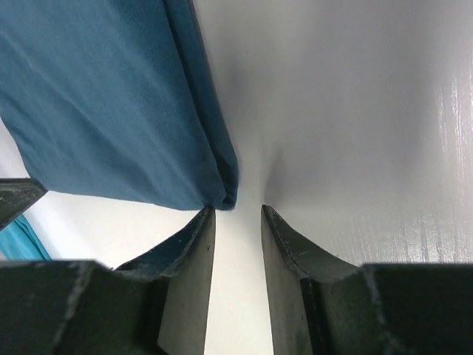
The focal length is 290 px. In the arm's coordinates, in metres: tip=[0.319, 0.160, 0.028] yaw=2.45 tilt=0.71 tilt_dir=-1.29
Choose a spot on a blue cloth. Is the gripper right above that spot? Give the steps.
Blue cloth: at (111, 114)
Where the gripper would land: (253, 194)
Offset right in the image ≈ -0.087 m
Offset up in the image ≈ 0.036 m
Image right, in the arm's axes = (cos(yaw), sin(yaw)) = (cos(2.45), sin(2.45)) = (-0.770, 0.638)
Image up, in the arm's axes = (-sin(yaw), cos(yaw)) = (-0.638, -0.770)
Move = offset right · image right + offset up · image up = -0.087 · (-0.770, 0.638) + 0.036 · (-0.638, -0.770) = (0.044, -0.083) m
Target = tip + move = (0.319, 0.160) + (0.044, -0.083) = (0.363, 0.077) m
Length of the move = √(0.044² + (-0.083)²) = 0.094 m
Lined up (within 0.02 m)? 0.094 ≥ 0.02, so no
